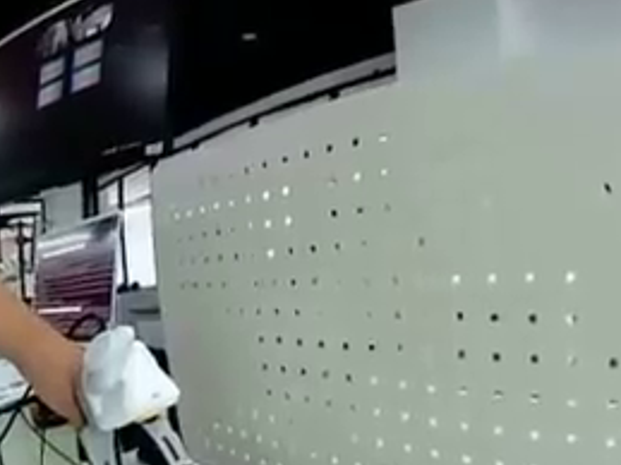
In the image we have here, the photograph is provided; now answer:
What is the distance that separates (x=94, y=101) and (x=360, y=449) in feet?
2.249

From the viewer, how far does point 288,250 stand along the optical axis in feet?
1.416

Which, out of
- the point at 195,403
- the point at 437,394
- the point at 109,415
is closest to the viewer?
the point at 437,394

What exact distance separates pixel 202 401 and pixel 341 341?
0.237 meters

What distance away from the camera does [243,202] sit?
472 millimetres

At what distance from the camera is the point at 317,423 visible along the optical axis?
41.7 centimetres

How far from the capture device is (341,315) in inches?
15.45

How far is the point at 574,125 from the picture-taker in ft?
0.870

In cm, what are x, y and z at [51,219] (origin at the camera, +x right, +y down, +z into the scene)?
(-251.8, -21.1, 446.4)

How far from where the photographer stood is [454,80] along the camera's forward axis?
1.047 feet

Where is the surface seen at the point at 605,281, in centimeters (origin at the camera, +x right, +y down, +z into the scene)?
(16.7, 2.5, 25.4)

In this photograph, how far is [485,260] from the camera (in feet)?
1.009

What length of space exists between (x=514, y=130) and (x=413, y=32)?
119.44 inches

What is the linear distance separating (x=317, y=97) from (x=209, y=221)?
3.816 meters

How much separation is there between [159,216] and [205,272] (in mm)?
114

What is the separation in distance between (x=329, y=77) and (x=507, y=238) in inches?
154.56

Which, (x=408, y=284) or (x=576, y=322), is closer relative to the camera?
(x=576, y=322)

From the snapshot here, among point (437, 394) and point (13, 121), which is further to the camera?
point (13, 121)

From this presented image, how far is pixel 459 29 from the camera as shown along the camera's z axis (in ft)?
9.200

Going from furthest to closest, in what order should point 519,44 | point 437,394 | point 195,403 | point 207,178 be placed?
point 519,44, point 195,403, point 207,178, point 437,394

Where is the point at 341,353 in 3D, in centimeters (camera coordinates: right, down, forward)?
(2.4, 9.6, 39.4)

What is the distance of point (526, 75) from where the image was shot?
0.933 ft

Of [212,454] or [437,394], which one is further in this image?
[212,454]
